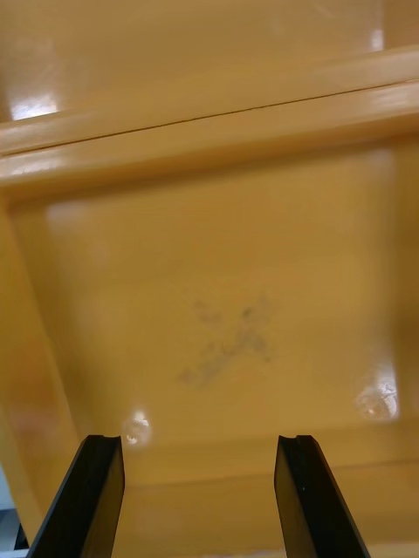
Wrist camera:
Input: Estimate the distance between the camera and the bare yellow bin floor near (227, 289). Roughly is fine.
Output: 0.26 meters
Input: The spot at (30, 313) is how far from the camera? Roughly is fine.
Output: 0.26 meters
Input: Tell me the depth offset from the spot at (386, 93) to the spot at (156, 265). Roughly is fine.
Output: 0.09 meters
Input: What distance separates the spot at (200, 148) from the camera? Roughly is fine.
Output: 0.18 meters
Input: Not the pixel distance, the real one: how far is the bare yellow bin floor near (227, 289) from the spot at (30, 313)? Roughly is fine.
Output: 0.15 meters
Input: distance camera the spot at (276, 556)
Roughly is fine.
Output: 0.24 meters
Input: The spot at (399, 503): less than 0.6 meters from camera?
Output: yes
